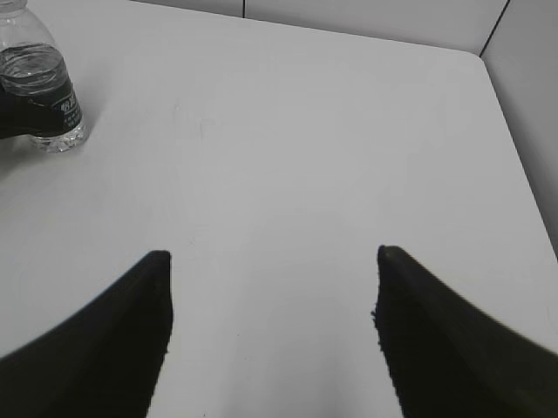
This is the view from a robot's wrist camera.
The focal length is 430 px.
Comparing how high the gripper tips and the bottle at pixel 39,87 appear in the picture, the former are lower.
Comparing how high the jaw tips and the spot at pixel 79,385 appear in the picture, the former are higher.
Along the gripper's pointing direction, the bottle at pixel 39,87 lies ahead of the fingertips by 31 centimeters.
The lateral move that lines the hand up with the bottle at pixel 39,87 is 22 centimeters to the left.
